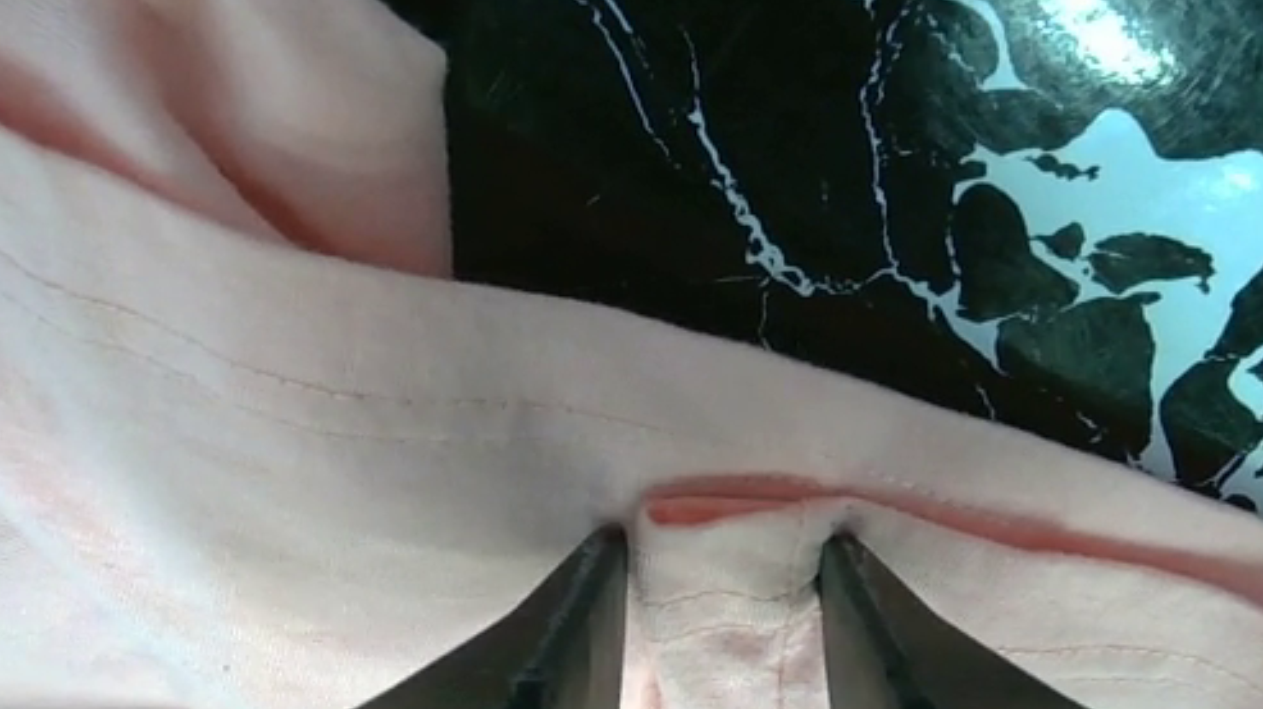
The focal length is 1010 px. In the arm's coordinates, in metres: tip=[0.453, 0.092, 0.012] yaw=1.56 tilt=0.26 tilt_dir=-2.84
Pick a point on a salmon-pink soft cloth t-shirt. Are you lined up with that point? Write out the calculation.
Salmon-pink soft cloth t-shirt: at (236, 459)
Where the gripper would land: (720, 561)
Gap right in the image ≈ -0.057 m
Gap up in the image ≈ 0.029 m
Image right, in the arm's axes = (cos(yaw), sin(yaw)) = (cos(1.56), sin(1.56)) = (0.011, 1.000)
Image up, in the arm's axes = (-sin(yaw), cos(yaw)) = (-1.000, 0.011)
Move = gap right × image right + gap up × image up = -0.057 × (0.011, 1.000) + 0.029 × (-1.000, 0.011) = (-0.030, -0.057) m
Goal = tip + move = (0.453, 0.092) + (-0.030, -0.057) = (0.423, 0.035) m
Length of the move = √((-0.030)² + (-0.057)²) = 0.064 m
Lined up (within 0.02 m)? 0.064 ≥ 0.02, so no
